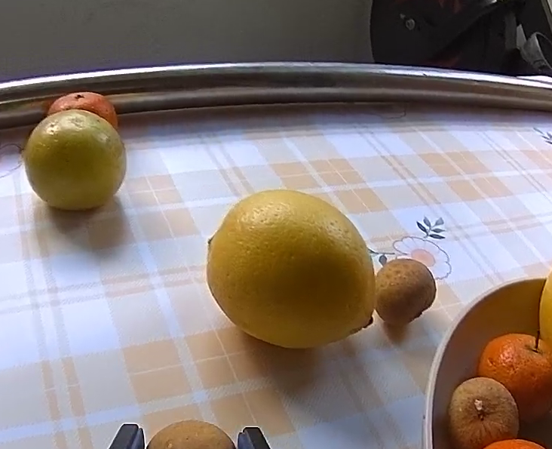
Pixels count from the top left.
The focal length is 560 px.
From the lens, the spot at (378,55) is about 143 centimetres away.
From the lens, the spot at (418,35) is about 127 centimetres away.
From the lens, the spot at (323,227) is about 19 centimetres away.
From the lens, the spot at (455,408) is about 18 centimetres away.
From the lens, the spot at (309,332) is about 19 centimetres away.
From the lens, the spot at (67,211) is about 25 centimetres away.
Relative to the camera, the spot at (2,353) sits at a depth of 18 centimetres.
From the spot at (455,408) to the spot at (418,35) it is 124 centimetres.
